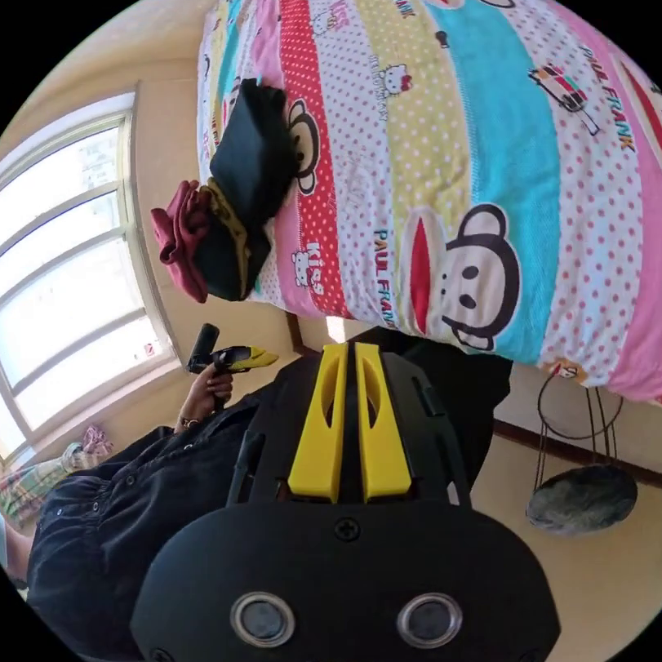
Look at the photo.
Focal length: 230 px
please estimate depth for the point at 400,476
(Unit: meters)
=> about 0.057 m
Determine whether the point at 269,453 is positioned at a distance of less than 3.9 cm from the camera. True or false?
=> false
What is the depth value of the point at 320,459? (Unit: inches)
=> about 2.5 in
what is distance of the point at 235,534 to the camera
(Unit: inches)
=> about 1.5 in
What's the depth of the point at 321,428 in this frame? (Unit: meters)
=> about 0.073 m
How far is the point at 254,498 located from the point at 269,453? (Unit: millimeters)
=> about 16 mm
